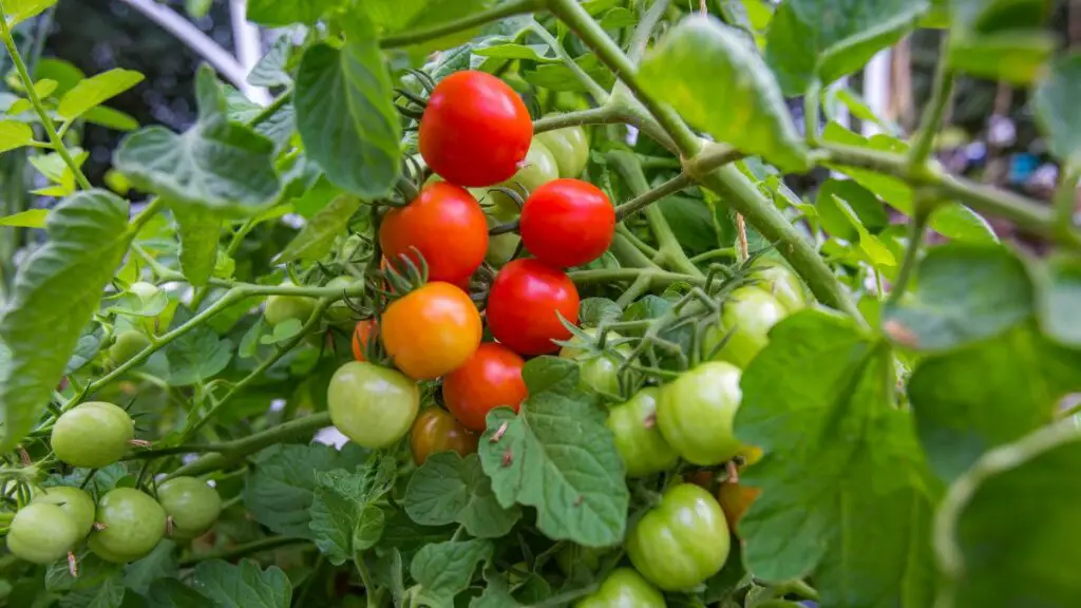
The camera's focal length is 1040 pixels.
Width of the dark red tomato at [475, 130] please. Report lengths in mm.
Around 31 mm across.
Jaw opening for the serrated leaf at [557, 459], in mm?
Probably around 35 mm.
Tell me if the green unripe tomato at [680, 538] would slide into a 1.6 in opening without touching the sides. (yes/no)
Yes
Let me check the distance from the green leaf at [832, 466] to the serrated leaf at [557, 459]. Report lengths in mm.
Somewhere around 75 mm.
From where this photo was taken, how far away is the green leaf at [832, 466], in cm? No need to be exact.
I'd estimate 25 cm.
